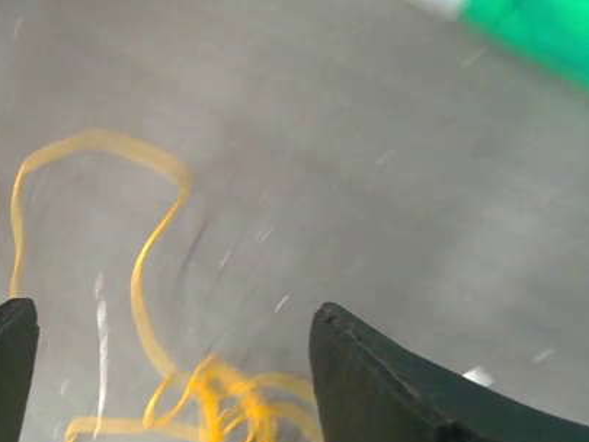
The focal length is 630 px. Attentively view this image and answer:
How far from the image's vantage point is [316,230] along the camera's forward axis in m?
0.288

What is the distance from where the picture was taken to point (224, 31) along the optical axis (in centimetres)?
31.8

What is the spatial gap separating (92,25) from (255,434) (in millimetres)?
238

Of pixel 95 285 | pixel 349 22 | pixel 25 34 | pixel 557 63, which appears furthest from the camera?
pixel 25 34

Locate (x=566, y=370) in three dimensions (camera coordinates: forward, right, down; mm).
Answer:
(250, 98, 55)

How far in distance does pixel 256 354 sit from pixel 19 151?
0.614 feet

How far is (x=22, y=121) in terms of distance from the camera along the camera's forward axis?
1.159 feet

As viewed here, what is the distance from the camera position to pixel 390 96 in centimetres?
28.6

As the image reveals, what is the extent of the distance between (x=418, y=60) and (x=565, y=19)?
68 millimetres

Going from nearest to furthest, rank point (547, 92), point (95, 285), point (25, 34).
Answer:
point (547, 92), point (95, 285), point (25, 34)

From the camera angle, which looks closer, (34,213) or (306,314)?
(306,314)

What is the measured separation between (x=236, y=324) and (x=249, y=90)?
11.3 centimetres

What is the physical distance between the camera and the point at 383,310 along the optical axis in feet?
0.897

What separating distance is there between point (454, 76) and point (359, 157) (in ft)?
0.165

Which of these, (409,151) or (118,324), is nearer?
(409,151)

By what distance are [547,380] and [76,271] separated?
22.5 centimetres

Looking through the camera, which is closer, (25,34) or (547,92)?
(547,92)

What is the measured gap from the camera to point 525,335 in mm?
256

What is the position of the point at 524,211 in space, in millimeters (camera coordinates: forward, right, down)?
(263, 87, -3)

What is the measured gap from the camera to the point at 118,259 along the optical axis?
1.041ft

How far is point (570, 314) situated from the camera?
0.252 meters

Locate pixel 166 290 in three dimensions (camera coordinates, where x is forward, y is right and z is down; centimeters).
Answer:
(30.6, -6.4, 3.4)

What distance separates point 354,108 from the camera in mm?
291
